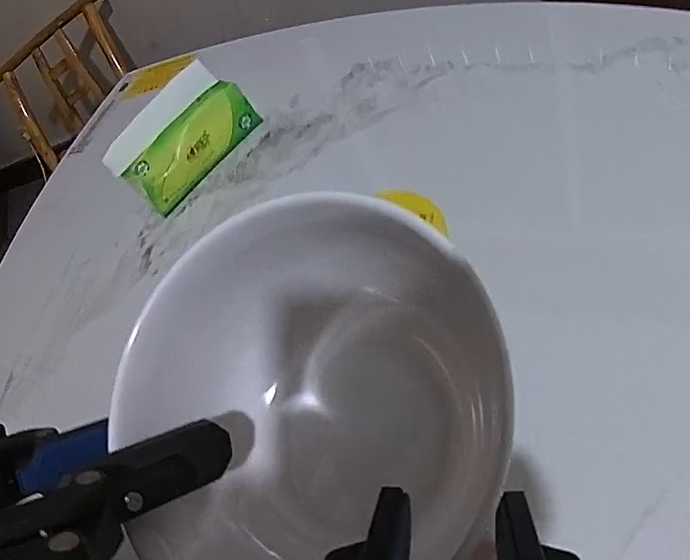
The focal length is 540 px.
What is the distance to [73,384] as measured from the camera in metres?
0.45

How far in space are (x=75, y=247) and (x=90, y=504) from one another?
0.54 m

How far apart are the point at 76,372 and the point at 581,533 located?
43.8 centimetres

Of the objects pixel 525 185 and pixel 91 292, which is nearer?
pixel 525 185

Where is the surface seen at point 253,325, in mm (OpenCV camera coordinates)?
(-30, 14, 173)

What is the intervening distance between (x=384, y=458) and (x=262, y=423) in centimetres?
4.4

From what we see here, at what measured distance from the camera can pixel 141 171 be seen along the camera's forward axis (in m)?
0.48

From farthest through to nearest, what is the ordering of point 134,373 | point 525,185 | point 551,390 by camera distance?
point 525,185 → point 551,390 → point 134,373

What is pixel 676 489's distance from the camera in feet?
0.70

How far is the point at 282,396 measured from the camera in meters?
0.18

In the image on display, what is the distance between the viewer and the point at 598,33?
16.50 inches

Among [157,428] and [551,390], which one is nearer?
[157,428]

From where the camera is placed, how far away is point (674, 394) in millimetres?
238

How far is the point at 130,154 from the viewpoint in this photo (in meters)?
0.48

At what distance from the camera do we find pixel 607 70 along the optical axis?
387 millimetres

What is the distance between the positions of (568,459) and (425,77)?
0.36m

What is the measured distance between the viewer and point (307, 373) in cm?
17.9

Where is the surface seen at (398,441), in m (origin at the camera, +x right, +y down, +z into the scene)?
(0.016, 0.051, 0.162)

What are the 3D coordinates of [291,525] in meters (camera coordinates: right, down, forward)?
(-0.020, 0.079, 0.161)

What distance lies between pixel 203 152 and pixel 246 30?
1.00 meters

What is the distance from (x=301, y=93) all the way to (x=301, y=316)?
410mm

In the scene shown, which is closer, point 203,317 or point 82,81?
point 203,317

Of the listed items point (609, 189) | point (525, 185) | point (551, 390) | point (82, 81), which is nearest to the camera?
point (551, 390)
